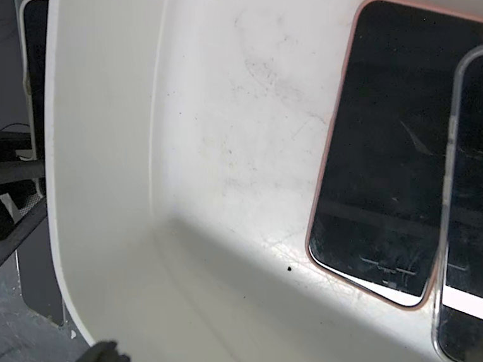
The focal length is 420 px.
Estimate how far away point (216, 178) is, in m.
0.292
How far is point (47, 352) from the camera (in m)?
0.446
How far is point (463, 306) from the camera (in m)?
0.208
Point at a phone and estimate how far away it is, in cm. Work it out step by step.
Position in the image: (374, 231)
Edges: (353, 281), (433, 10)
Apparent size = sqrt((433 - 353)^2 + (281 - 10)^2) = 283 px
Physical size: about 14.4 cm
Distance = focal length * physical size / apparent size = 420 * 14.4 / 283 = 21.4 cm
